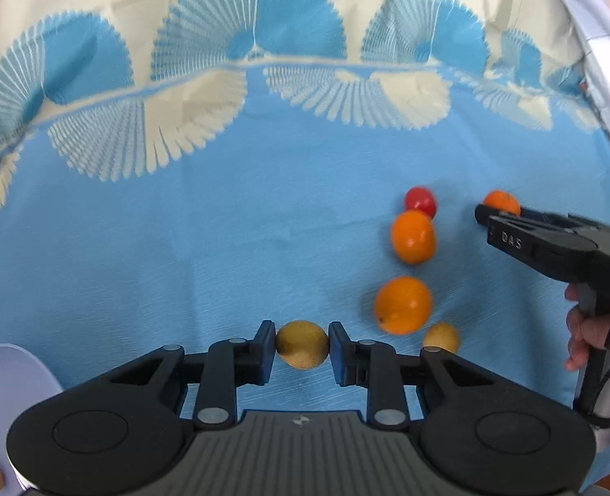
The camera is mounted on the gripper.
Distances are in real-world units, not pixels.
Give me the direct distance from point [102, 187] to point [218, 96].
about 165 mm

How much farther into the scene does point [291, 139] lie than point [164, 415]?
about 230 mm

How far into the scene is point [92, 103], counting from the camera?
about 270 mm

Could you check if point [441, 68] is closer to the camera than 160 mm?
no

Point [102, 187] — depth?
about 238 mm

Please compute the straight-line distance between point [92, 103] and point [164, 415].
about 382 mm

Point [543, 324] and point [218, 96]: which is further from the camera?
point [218, 96]

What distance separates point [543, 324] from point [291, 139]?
about 290 mm

